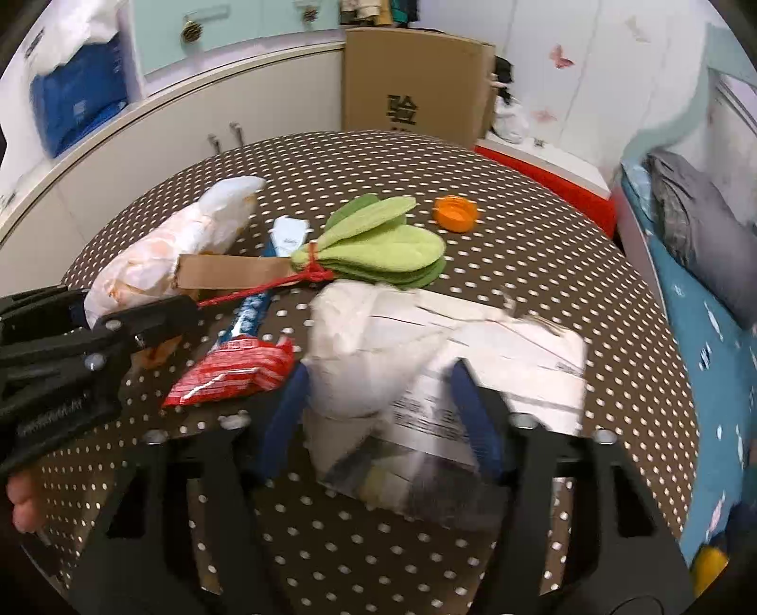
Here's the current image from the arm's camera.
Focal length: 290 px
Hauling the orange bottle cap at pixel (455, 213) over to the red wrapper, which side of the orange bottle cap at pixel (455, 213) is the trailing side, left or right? Right.
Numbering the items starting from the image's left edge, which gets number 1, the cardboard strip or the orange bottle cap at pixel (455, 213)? The cardboard strip.
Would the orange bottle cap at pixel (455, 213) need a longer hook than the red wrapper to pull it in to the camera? Yes.
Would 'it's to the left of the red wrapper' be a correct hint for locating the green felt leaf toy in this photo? No.
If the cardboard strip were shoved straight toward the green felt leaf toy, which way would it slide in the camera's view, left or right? Right.
